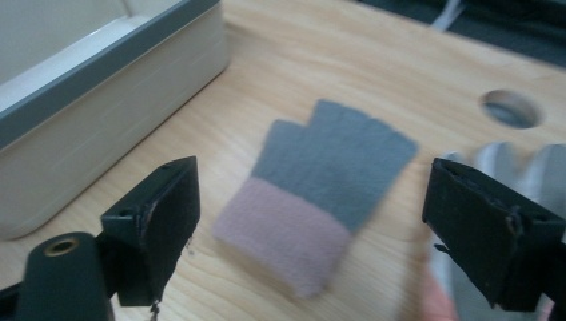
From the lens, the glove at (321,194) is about 0.204 meters away.
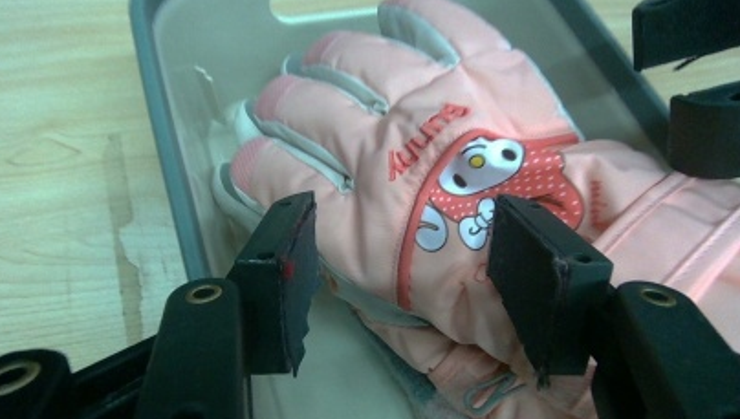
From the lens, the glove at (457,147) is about 0.095 meters away.
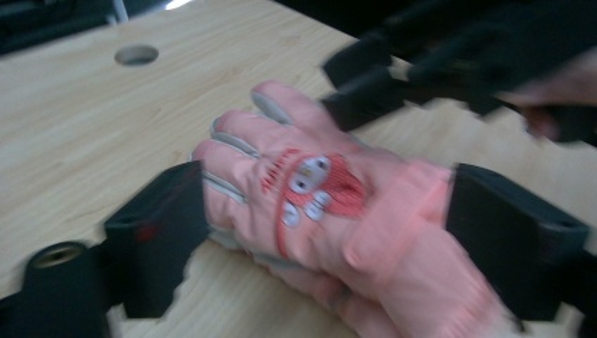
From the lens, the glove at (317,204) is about 0.162 meters away.
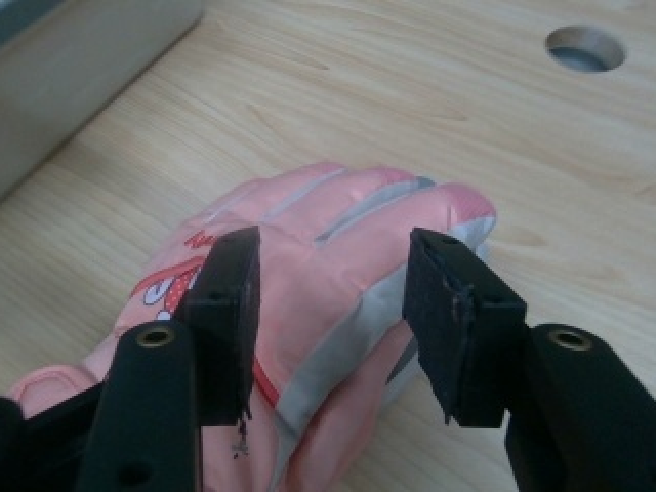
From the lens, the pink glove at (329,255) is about 0.111 meters away.
